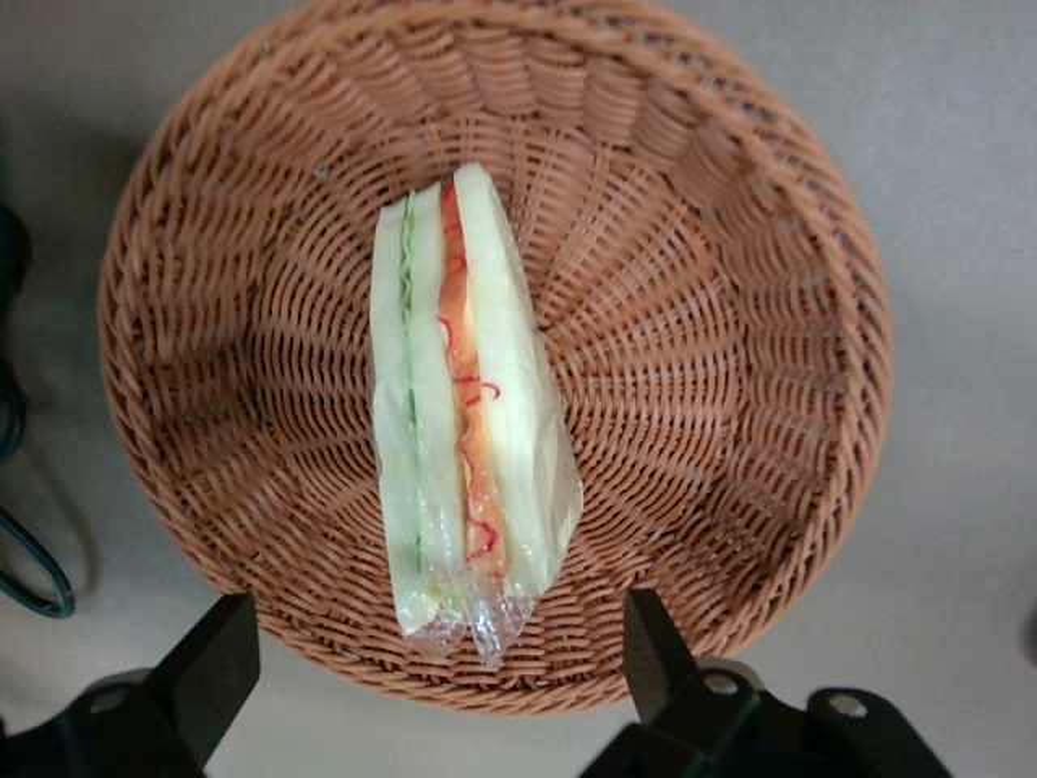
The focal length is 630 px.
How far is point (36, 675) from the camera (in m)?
0.389
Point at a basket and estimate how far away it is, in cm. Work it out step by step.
Pixel: (707, 284)
Edges: (102, 356), (890, 356)
Span in pixels = 890 − 102 = 788 px
Actual span ≈ 28.5 cm
Depth = focal length × actual span ÷ span in pixels = 630 × 28.5 ÷ 788 = 22.8 cm
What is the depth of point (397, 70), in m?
0.210
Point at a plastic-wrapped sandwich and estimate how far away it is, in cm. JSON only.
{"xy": [480, 487], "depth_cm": 17.7}
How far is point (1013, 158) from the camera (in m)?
0.238
